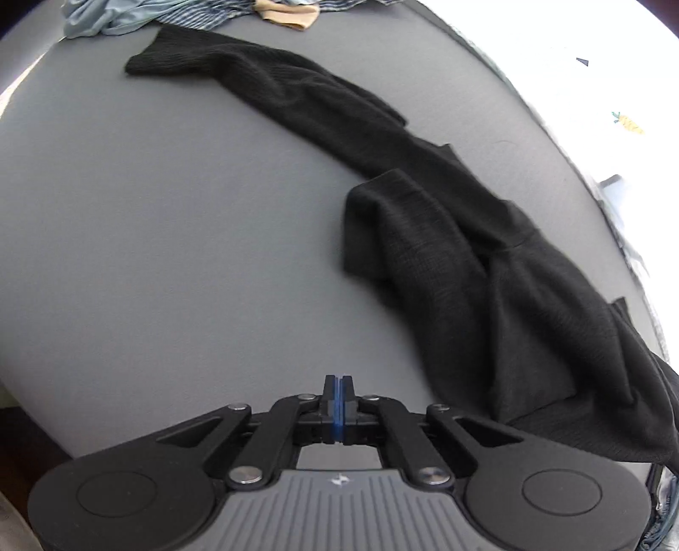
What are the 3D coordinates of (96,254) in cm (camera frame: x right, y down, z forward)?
(-15.7, -3.5, 16.1)

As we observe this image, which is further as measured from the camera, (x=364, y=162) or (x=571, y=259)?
(x=571, y=259)

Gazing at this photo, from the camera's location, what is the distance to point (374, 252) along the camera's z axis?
0.218m

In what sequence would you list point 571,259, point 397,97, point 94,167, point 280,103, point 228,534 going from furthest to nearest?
point 571,259, point 397,97, point 280,103, point 94,167, point 228,534

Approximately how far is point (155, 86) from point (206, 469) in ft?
0.955

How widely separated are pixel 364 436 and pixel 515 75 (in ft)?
2.009

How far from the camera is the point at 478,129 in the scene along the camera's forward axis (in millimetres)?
315

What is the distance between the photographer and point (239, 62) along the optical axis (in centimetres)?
21.0

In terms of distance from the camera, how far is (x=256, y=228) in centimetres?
20.1

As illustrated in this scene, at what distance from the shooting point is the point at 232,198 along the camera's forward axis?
0.651 ft

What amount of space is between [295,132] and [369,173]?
6.9 centimetres

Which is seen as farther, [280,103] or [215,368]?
[280,103]

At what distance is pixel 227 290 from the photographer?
7.40 inches

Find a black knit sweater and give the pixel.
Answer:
[446, 237]

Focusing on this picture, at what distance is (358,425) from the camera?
9.8 centimetres

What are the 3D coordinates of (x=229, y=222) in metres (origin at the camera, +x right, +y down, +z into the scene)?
(-0.072, -0.056, 0.196)

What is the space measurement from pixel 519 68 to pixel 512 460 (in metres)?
0.614

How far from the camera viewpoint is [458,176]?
0.785 ft
